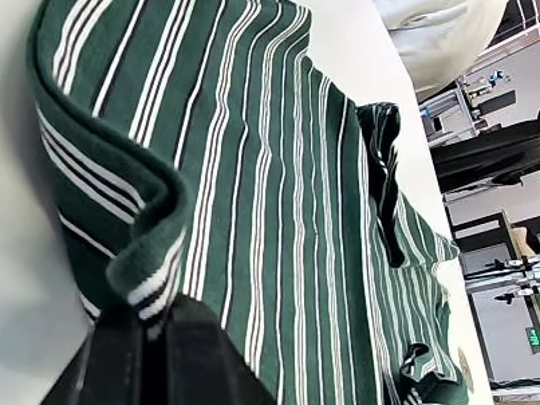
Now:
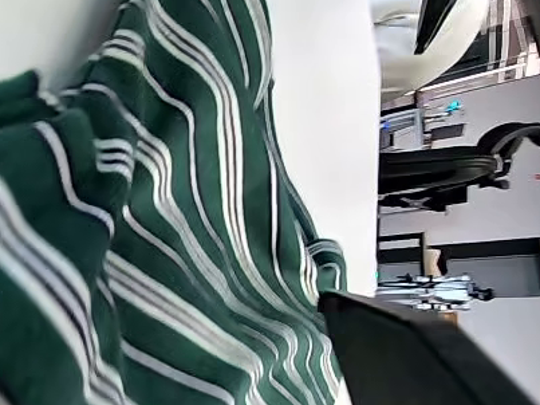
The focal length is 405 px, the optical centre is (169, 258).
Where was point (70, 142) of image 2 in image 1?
moved
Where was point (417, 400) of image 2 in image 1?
on the gripper
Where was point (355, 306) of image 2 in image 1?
on the gripper
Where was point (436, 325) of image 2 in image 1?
on the gripper
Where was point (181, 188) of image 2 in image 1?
moved
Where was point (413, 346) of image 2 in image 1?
on the gripper
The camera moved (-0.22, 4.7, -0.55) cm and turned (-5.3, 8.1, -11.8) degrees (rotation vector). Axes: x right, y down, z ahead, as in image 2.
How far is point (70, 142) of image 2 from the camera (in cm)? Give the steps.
In image 1: it moved, so can't triangulate
Depth by eye ≈ 10.2 cm
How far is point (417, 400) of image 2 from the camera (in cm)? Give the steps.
In image 1: it moves with the camera, so can't triangulate
Depth by eye ≈ 7.0 cm
